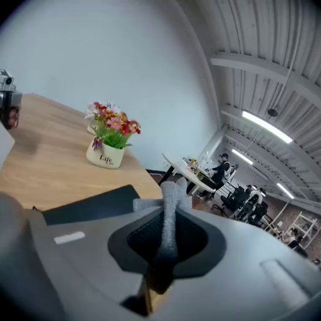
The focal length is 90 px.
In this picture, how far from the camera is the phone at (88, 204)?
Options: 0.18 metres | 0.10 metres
0.10 metres
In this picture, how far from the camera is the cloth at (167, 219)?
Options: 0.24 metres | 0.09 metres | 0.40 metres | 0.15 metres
0.09 metres
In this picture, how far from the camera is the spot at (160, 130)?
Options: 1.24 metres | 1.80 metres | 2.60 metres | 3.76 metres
1.80 metres
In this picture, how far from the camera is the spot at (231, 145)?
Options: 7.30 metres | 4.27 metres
4.27 metres
